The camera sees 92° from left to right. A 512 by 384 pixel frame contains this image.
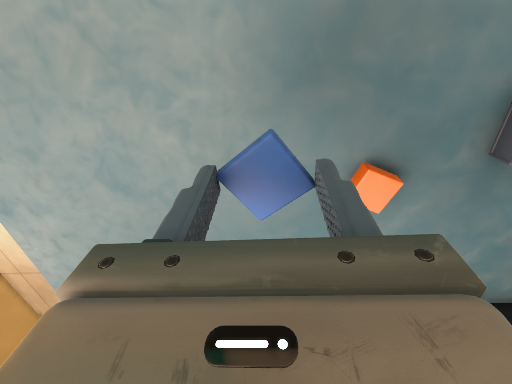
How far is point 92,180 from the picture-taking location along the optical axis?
0.300m

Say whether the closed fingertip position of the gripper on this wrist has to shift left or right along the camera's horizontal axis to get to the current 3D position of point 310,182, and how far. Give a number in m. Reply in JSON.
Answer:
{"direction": "right", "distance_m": 0.027}

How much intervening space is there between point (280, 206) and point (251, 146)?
1.78 inches

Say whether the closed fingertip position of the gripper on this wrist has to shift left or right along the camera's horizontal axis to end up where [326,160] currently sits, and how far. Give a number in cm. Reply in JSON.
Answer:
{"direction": "right", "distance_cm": 3.6}

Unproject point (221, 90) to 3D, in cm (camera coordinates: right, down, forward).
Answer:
(-3.3, -9.8, 23.8)

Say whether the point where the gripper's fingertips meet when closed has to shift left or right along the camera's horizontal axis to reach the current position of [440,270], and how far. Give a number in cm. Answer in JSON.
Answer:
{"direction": "right", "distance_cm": 4.0}

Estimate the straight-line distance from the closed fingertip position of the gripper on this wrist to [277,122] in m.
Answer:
0.108

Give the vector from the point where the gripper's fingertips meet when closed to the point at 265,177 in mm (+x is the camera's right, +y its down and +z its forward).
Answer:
(-1, 2, -10)

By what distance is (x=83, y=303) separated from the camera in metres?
0.063

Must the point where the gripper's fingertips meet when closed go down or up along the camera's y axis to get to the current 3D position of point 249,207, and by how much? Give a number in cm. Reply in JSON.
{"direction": "down", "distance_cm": 2.1}

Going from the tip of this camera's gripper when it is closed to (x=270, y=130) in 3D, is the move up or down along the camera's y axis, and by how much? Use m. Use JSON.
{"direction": "up", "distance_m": 0.024}

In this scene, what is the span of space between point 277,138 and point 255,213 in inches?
2.13

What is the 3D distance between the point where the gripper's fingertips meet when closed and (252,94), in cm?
11.3

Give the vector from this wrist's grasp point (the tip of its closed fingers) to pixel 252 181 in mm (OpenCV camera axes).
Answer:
(-9, 4, -9)

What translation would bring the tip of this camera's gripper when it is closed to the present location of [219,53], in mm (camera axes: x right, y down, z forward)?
(-39, -114, 58)

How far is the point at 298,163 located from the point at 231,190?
46 millimetres

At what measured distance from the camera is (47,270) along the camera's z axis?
0.394 metres

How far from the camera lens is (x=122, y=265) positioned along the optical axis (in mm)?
74

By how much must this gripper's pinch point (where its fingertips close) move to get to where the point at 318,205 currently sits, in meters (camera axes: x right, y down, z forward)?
(0.070, 0.028, 0.140)

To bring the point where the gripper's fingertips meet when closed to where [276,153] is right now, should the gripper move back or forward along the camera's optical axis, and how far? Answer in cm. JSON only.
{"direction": "back", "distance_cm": 1.9}
